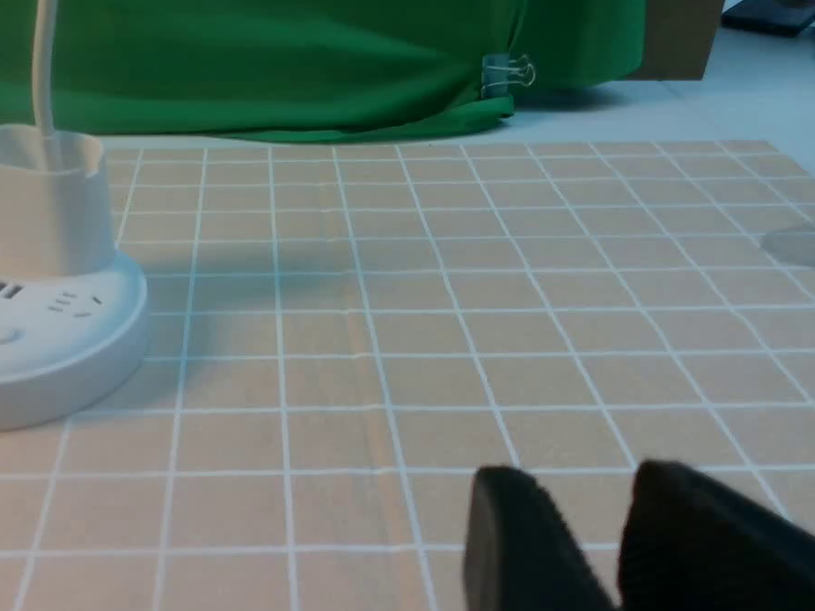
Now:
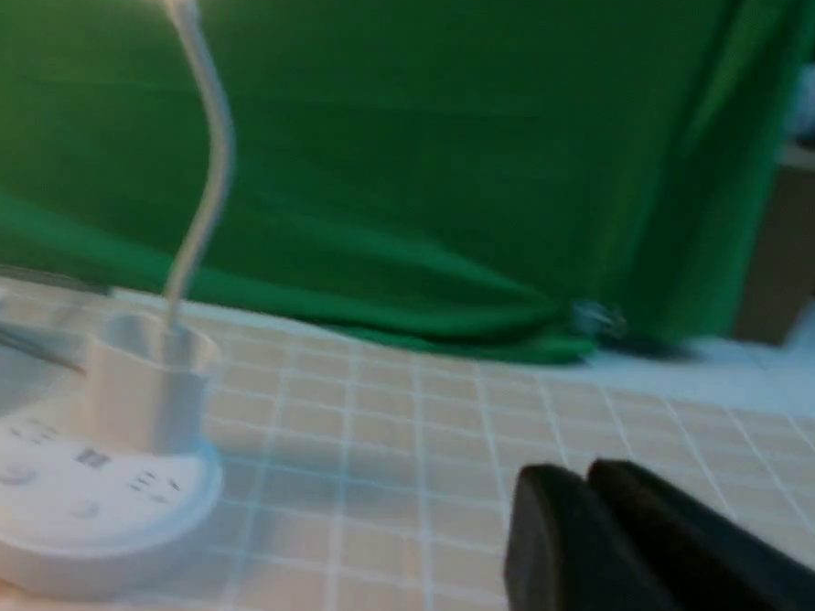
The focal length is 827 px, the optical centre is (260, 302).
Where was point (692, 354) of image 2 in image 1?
[614, 99]
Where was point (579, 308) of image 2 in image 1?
[490, 66]
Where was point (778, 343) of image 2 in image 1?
[699, 76]
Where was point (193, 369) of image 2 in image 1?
[87, 173]
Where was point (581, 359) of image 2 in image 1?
[502, 123]
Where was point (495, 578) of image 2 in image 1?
[443, 337]
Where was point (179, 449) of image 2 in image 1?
[97, 266]
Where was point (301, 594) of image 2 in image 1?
[250, 382]
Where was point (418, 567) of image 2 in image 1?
[364, 336]
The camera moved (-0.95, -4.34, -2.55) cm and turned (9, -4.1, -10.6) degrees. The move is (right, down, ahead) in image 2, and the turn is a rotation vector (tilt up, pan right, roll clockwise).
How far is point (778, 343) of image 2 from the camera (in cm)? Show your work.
In image 1: (699, 76)
Lens distortion: small
Corrected for the turn = (699, 76) rotated by (-9, 4.1, 10.6) degrees = (790, 294)
Parallax in y = 294 − 343 = -49 px
Pixels from centre = 294 − 302 = -8 px
Depth = (focal length × move down − pixels from centre × move ahead) / parallax = (827 × (-4.34) − (-8) × (-2.55)) / (-49) = (-3589.18 − 20.4) / (-49) = -3609.58 / (-49) = 73.7 cm
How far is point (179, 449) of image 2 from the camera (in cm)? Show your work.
In image 1: (97, 266)
Lens distortion: small
Corrected for the turn = (97, 266) rotated by (-9, 4.1, 10.6) degrees = (154, 372)
Parallax in y = 372 − 449 = -77 px
Pixels from centre = 372 − 302 = 70 px
Depth = (focal length × move down − pixels from centre × move ahead) / parallax = (827 × (-4.34) − 70 × (-2.55)) / (-77) = (-3589.18 − (-178.5)) / (-77) = -3410.68 / (-77) = 44.3 cm
